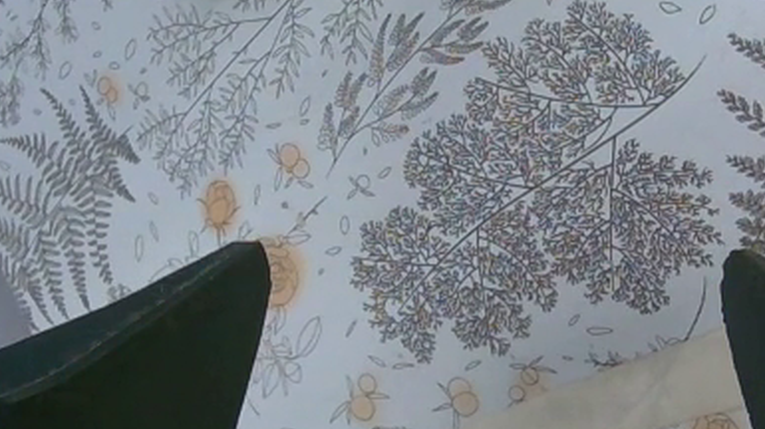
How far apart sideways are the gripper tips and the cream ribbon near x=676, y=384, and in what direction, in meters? 0.061 meters to the right
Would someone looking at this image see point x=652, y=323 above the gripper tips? no
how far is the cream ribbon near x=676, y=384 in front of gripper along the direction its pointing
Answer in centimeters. roughly 3.1 centimeters
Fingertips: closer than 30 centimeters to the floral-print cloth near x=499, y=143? yes
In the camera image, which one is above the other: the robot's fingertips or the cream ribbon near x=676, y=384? the robot's fingertips
